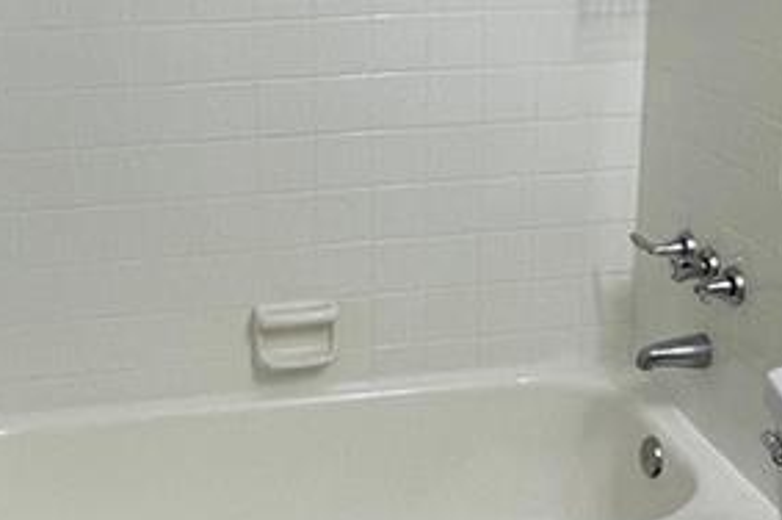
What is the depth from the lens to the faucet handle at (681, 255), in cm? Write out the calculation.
Opposite edges: (630, 234), (721, 268)
Real span across the line of sight: about 17.2 cm
Span in the image = sqrt((721 - 630)^2 + (268 - 234)^2) = 97 px
Focal length: about 1420 px
Distance from the camera = focal length * real span / span in the image = 1420 * 17.2 / 97 = 251.8 cm
